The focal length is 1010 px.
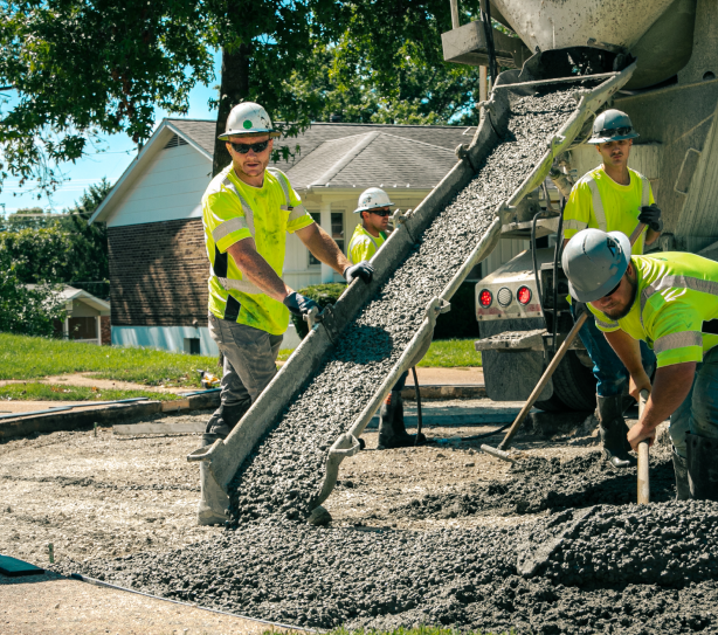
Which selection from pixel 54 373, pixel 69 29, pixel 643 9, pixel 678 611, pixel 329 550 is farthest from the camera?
pixel 54 373

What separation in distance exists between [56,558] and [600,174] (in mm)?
4060

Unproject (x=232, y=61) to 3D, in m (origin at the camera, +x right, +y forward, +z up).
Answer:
(-1.53, 12.40, 3.09)

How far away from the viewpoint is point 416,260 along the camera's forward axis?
6.71 m

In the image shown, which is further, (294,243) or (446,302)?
(294,243)

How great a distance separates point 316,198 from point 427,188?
258 centimetres

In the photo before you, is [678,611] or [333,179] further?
[333,179]

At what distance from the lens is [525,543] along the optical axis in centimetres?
425

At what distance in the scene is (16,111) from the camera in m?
11.9

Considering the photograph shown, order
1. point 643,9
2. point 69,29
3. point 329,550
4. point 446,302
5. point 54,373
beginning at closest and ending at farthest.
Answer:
point 329,550 → point 446,302 → point 643,9 → point 69,29 → point 54,373

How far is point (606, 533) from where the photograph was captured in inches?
161

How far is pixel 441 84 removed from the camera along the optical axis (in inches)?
1664

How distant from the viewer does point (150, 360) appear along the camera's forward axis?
16.6 metres

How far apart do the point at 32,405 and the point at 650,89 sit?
279 inches

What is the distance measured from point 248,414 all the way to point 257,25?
6315 millimetres

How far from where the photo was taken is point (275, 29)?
11.2 metres

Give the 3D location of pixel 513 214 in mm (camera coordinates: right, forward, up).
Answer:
(1006, 6571, 667)

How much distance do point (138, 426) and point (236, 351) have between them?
12.7ft

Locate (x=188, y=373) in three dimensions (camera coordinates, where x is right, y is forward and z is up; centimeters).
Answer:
(-243, 1452, -81)

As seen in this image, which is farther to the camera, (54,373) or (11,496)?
(54,373)

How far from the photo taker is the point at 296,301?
595 centimetres

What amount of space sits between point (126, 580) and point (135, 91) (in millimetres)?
8590

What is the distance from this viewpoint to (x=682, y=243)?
736 cm
